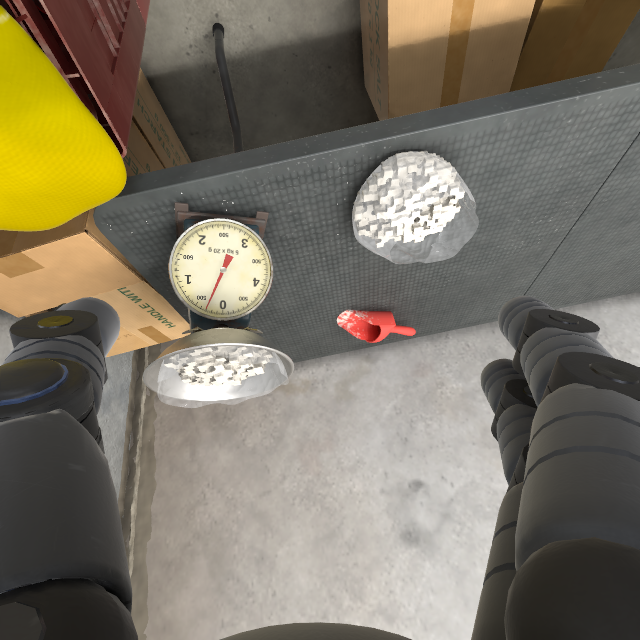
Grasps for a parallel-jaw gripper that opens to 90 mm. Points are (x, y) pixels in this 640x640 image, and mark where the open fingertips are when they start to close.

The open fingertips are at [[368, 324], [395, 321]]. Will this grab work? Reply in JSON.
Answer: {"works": true}

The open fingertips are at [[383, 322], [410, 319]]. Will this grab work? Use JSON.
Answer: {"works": false, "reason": "finger_hits_object"}

